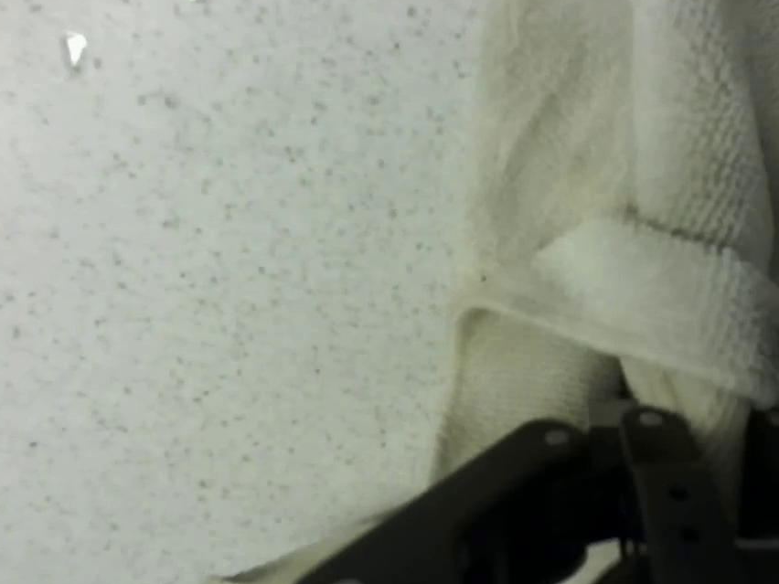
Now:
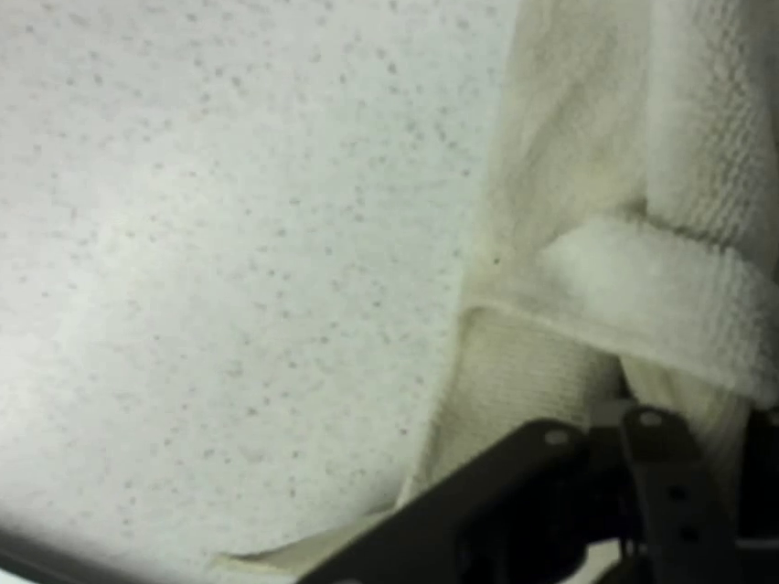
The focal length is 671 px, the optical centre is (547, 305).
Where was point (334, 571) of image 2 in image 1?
on the gripper
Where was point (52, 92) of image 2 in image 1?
out of view
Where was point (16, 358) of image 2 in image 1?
out of view
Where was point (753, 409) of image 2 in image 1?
on the gripper
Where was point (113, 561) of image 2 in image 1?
out of view
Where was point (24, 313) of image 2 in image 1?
out of view
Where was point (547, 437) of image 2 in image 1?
on the gripper
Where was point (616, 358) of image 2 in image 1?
moved
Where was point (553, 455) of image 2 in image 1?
on the gripper
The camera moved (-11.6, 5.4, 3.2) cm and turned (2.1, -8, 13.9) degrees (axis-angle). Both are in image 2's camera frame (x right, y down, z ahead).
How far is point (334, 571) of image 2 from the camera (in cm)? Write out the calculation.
Same point in image 1: it moves with the camera, so can't triangulate
Depth: about 8.9 cm
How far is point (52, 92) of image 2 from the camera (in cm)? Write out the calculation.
Same point in image 1: out of view, so can't triangulate
Depth: about 17.5 cm
